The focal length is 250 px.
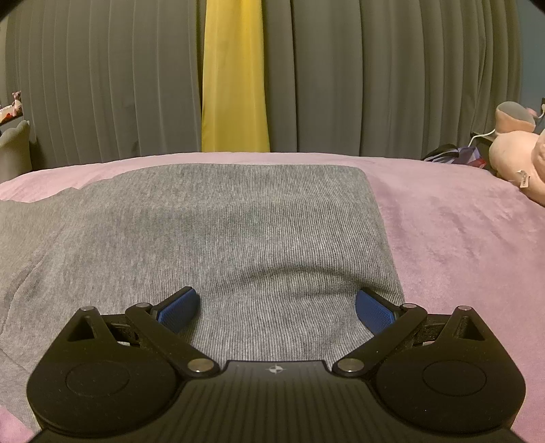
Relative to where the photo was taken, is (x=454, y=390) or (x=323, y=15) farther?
(x=323, y=15)

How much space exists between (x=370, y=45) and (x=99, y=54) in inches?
54.94

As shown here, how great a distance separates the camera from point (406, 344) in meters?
0.070

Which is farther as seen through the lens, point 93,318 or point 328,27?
point 328,27

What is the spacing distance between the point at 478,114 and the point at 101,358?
5.623 ft

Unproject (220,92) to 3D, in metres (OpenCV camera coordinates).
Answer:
(-0.239, -0.604, 0.967)

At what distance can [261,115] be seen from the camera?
3.352ft

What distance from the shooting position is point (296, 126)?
1078 mm

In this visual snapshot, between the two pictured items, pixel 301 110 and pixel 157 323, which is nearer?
pixel 157 323

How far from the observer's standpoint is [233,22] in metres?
0.795

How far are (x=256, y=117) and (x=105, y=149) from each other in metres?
0.903

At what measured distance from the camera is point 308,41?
0.862 m

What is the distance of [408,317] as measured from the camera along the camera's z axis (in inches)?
3.18

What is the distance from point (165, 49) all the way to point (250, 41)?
42.7 centimetres

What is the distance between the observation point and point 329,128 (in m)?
1.083

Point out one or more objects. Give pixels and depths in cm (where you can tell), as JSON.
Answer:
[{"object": "yellow panel", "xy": [233, 75], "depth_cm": 92.5}, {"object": "pants", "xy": [221, 218]}]

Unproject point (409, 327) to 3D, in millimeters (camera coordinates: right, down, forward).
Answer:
(46, 33, 74)

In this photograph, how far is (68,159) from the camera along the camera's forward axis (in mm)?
1187
